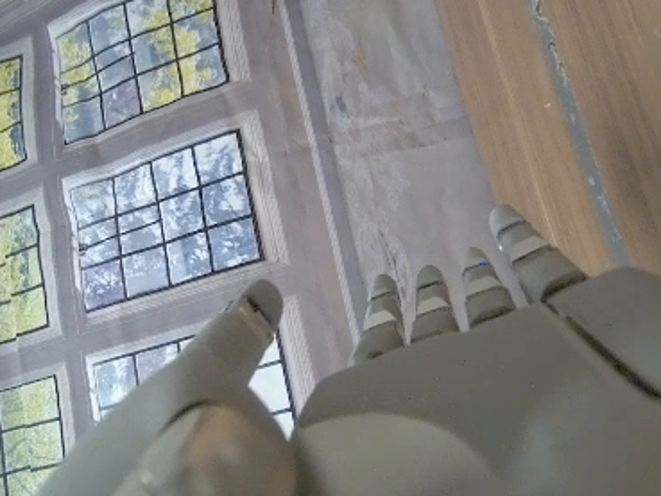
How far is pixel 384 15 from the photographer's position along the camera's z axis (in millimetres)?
526

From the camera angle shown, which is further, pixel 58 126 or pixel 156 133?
pixel 58 126

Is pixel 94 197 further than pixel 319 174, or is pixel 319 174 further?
pixel 94 197

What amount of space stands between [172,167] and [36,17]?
1.144ft

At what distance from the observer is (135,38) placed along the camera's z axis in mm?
604

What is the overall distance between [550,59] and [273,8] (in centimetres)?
43.1

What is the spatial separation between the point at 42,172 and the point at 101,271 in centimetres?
17.5

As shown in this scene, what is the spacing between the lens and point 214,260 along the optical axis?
0.539 metres

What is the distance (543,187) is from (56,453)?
2.247 ft

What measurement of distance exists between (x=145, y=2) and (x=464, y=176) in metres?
0.512

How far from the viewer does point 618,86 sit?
176 mm

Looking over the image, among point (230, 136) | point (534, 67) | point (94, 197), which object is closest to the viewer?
point (534, 67)

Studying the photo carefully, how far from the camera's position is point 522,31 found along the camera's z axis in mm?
267

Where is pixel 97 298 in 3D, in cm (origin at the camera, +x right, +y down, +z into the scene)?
(-31.3, 6.2, 58.7)

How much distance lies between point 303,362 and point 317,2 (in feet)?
1.445

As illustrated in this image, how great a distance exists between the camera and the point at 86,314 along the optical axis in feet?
1.935

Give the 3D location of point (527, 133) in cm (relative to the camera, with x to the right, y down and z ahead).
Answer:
(16.2, -8.6, 30.8)

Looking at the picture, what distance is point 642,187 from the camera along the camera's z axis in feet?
0.585

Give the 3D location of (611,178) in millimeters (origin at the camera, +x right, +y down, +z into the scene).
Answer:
(156, -35, 203)

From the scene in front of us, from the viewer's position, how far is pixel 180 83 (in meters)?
0.576

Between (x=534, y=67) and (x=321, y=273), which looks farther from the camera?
(x=321, y=273)

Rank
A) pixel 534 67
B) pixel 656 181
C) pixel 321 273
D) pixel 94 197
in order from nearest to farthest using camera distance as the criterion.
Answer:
pixel 656 181, pixel 534 67, pixel 321 273, pixel 94 197

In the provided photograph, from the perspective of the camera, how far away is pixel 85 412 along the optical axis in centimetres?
57.8
